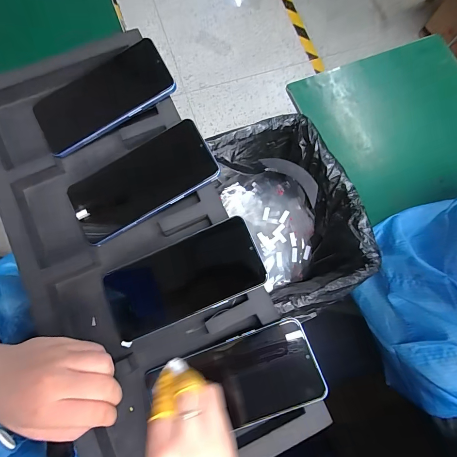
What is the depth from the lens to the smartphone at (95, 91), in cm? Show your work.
Edges: (44, 133), (164, 62)
Actual size across the line of sight: about 16.4 cm
Size in pixels = sqrt((164 - 44)^2 + (133 - 62)^2) = 139 px
Focal length: about 300 px
Distance = focal length * actual size / size in pixels = 300 * 16.4 / 139 = 35.4 cm
